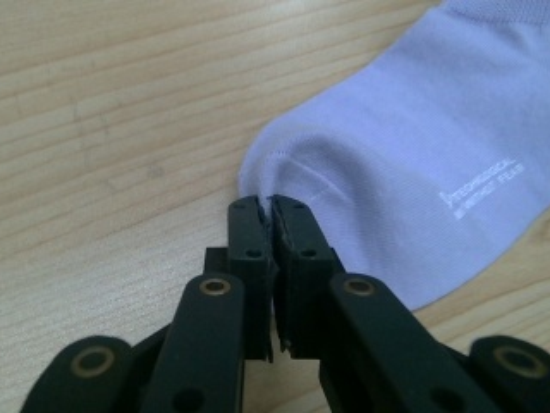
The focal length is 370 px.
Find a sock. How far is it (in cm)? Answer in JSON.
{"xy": [428, 155], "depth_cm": 11.9}
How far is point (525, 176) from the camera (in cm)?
11.9
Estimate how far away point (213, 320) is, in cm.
6.2
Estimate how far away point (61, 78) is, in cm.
14.0
